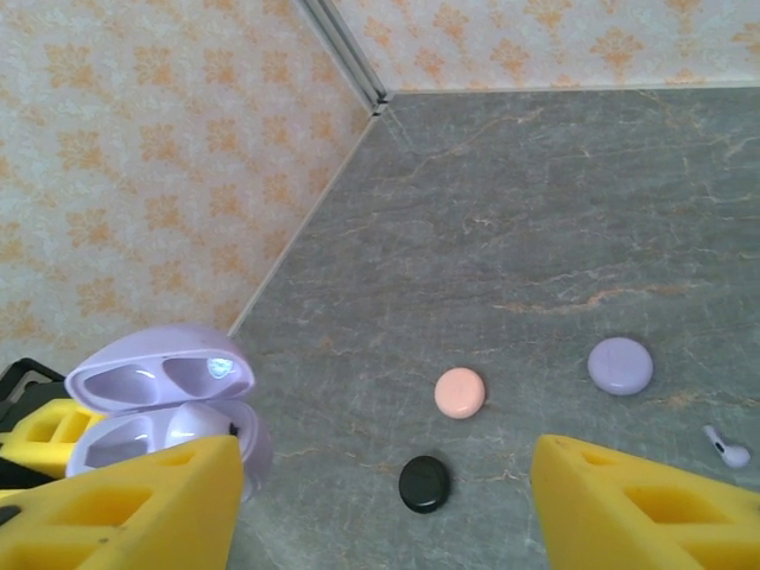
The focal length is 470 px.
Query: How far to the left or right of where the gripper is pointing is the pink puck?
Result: 7.1 cm to the right, approximately.
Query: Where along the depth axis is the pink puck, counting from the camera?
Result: It's roughly 44.3 cm from the lens.
